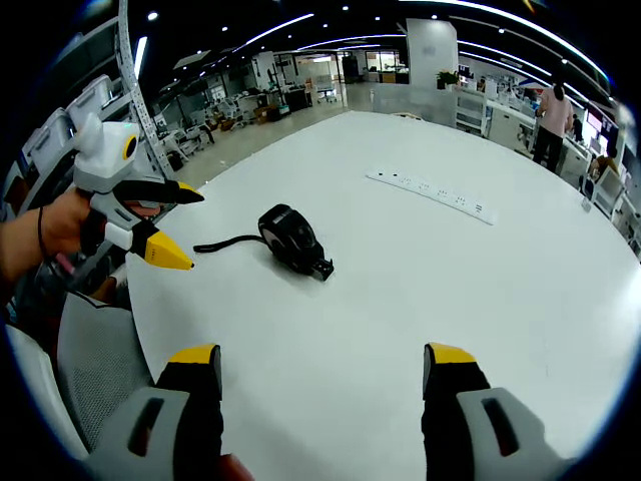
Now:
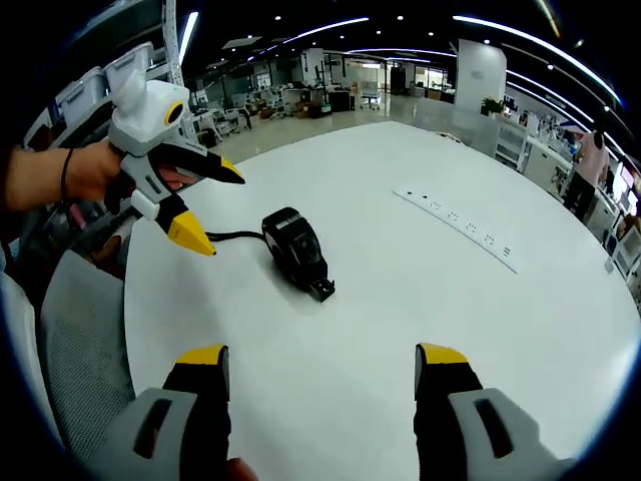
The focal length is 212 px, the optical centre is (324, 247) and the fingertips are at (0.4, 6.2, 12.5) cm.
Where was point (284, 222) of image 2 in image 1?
[279, 217]
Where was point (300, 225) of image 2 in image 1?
[294, 217]
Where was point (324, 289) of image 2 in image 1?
[324, 269]
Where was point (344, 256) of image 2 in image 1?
[334, 238]
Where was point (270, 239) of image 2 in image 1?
[270, 235]
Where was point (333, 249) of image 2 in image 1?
[322, 234]
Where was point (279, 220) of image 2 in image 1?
[275, 216]
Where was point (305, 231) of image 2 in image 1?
[300, 221]
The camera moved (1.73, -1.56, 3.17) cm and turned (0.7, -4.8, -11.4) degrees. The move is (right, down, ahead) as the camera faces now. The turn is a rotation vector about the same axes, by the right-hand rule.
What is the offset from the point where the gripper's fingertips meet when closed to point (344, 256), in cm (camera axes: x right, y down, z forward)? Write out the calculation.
Match in image 1: (334, 238)
Lens distortion: too large to triangulate
Depth by eye ≈ 30.2 cm
Right of the camera = (x - centre x) * depth / focal length = (344 - 324) * 30.2 / 212 = 2.8 cm
Down from the camera = (y - centre y) * depth / focal length = (256 - 247) * 30.2 / 212 = 1.3 cm
Offset = (right, down, depth) - fingertips = (2.8, 1.3, 30.2) - (0.4, 6.2, 12.5) = (2.4, -4.9, 17.7) cm
Between the fingers? no
